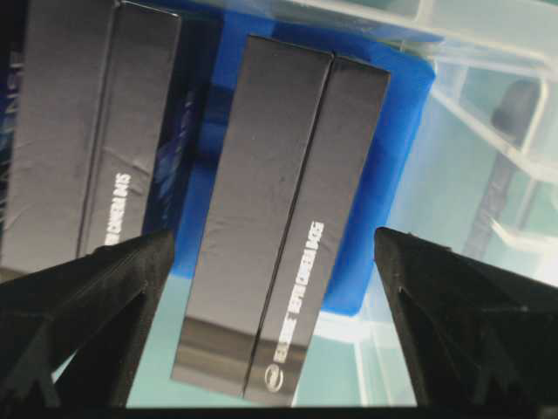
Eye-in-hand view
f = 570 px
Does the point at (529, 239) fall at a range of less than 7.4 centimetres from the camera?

no

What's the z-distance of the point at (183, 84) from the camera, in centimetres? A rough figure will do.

About 23 centimetres from the camera.

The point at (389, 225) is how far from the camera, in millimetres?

I'd estimate 298 millimetres.

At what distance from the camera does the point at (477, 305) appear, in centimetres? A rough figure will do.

10 centimetres.

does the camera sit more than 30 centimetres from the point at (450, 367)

no

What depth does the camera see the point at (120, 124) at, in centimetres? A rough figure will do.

That's 21 centimetres.

